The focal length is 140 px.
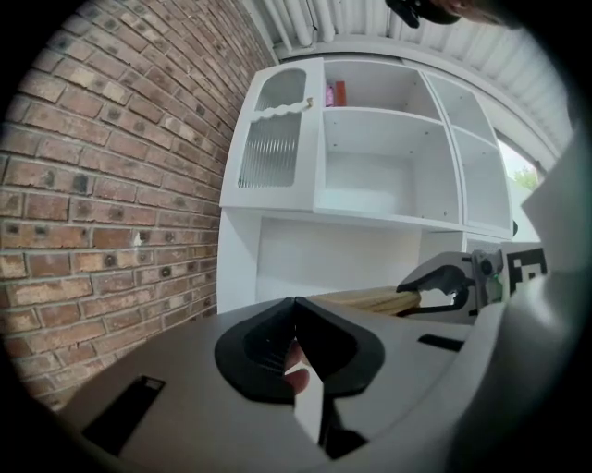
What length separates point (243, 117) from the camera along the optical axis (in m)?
0.40

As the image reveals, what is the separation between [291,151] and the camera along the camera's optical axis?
0.35m

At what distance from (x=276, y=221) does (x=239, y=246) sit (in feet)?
0.86

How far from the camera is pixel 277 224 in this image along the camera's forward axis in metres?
0.71

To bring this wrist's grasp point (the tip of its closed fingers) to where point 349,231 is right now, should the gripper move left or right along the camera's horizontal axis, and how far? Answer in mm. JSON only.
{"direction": "right", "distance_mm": 243}

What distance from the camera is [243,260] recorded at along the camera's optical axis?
54.6 centimetres

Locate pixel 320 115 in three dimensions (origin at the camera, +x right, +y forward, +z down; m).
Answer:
(0.075, 0.324, -0.329)

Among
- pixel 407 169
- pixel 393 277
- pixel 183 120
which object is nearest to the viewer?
pixel 183 120

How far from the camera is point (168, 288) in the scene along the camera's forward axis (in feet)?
1.17

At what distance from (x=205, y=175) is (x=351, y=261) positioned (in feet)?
2.34

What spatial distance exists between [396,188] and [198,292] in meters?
0.92

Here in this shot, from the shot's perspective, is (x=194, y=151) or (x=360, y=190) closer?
(x=194, y=151)

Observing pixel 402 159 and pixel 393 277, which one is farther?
pixel 393 277

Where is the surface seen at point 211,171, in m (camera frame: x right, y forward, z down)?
(-0.331, 0.489, -0.244)

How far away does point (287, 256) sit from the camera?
69.6 cm

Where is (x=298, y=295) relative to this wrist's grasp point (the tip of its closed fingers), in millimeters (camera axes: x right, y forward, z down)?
(14, 566, 270)

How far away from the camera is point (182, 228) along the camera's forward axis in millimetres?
408

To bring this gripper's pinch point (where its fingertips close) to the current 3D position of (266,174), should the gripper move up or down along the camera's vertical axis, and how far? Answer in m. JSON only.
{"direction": "up", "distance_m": 0.218}

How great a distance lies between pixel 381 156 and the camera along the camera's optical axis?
0.50 metres

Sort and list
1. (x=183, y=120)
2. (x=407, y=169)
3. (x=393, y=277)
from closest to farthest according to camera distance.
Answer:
(x=183, y=120) → (x=407, y=169) → (x=393, y=277)

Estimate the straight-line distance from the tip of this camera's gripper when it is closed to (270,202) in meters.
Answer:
0.28

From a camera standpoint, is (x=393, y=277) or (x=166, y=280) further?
(x=393, y=277)

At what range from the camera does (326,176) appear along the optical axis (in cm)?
57.0

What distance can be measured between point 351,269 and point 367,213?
15.16 inches

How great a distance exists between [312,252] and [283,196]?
0.39 metres

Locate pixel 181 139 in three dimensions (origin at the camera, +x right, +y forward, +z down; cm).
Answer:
(-36.7, 33.2, -30.5)

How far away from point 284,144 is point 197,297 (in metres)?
0.65
